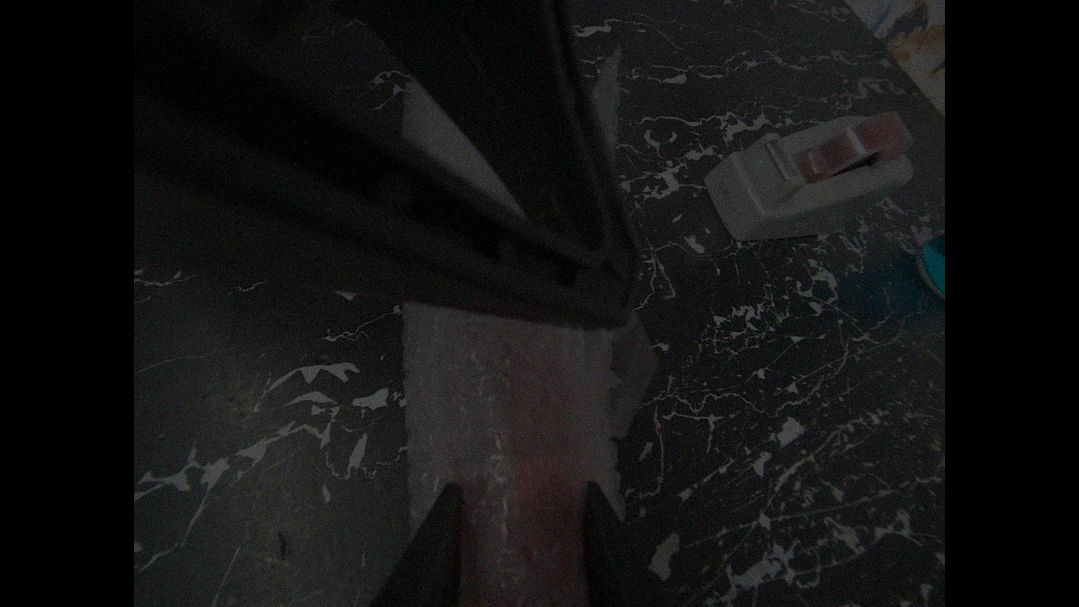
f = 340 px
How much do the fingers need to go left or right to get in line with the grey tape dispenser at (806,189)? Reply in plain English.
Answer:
Measured left/right from the fingertips, the grey tape dispenser at (806,189) sits 6.9 inches right.
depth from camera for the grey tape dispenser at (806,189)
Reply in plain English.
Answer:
In camera coordinates, the grey tape dispenser at (806,189) has a depth of 8.4 inches.
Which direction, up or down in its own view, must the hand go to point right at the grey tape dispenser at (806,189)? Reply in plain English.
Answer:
To line up on the grey tape dispenser at (806,189), the camera view shows the gripper should go up.
